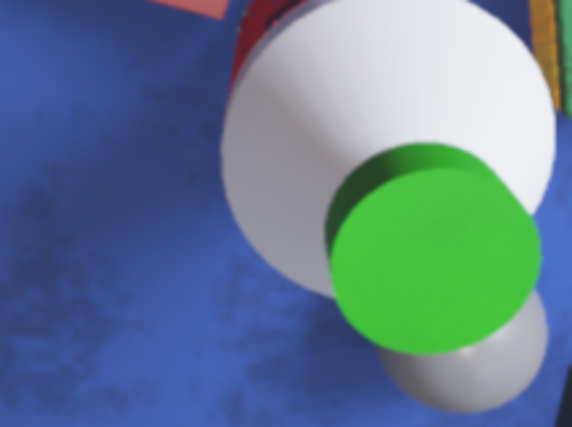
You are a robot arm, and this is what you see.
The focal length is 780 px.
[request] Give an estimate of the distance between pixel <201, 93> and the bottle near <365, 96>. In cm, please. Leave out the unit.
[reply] 14.1
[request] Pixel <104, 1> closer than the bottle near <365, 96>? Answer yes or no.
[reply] No.
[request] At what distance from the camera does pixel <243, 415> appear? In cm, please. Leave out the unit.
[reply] 31.9
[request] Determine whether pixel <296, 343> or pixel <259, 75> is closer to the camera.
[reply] pixel <259, 75>
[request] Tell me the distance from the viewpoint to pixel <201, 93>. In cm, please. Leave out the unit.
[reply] 26.7
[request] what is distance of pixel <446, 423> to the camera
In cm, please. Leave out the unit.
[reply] 32.3
